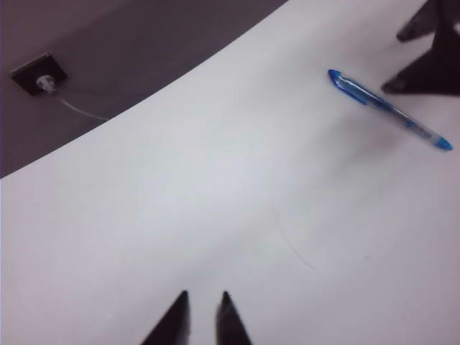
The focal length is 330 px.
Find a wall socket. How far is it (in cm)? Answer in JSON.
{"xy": [26, 75], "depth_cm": 65.5}
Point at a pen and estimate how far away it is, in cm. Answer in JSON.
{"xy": [356, 91], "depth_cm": 35.9}
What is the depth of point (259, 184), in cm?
32.8
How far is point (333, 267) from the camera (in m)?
0.308
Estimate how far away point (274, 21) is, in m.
0.378
